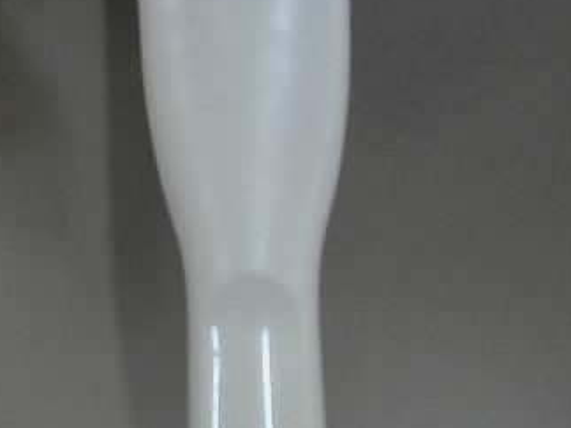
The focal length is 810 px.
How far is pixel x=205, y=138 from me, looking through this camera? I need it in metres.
Maybe 0.138 m.
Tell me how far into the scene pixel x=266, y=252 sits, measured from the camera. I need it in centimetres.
Maybe 13.6 cm.
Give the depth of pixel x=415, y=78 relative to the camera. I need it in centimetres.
22.6 cm, roughly.
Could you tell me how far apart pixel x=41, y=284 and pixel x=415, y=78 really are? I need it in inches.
It comes to 4.7 in.
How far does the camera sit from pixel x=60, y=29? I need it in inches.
The depth is 8.8 in.
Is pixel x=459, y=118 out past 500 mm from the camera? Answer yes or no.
No
